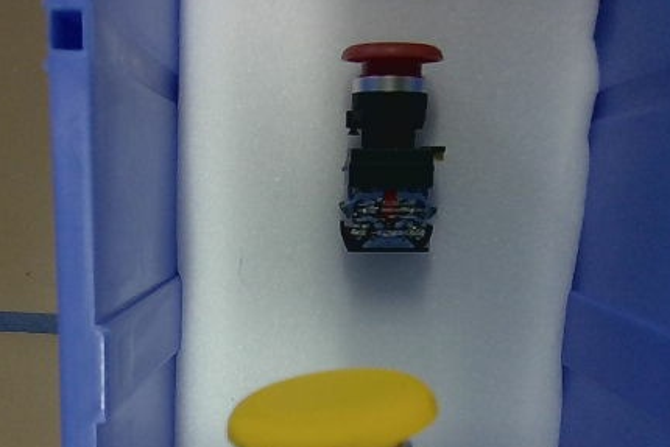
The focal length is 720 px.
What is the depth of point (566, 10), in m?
0.29
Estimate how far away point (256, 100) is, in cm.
29.9
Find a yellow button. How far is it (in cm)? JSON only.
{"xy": [326, 416], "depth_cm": 13.7}
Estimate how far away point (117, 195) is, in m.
0.23
